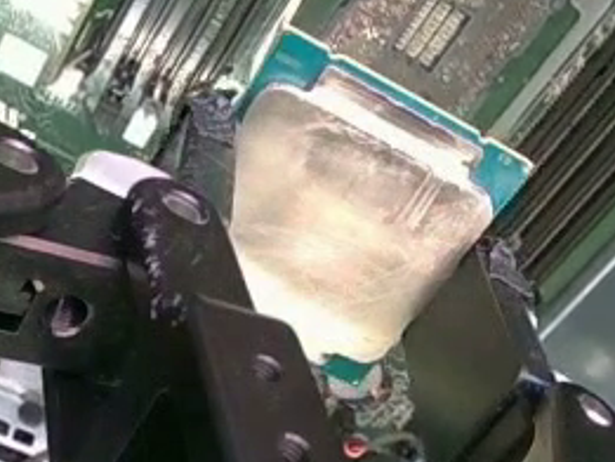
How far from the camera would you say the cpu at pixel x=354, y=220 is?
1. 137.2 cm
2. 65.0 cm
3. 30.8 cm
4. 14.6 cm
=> 4. 14.6 cm
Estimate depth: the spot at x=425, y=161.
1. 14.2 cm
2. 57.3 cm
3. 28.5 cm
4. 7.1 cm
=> 1. 14.2 cm
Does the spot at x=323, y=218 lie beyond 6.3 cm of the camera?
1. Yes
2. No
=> 1. Yes
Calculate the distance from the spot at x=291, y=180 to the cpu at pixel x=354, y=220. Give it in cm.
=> 1.2 cm
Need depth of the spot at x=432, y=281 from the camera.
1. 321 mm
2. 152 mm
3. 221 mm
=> 2. 152 mm
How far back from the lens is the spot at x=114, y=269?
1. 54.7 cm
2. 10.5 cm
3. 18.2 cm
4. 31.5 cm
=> 2. 10.5 cm
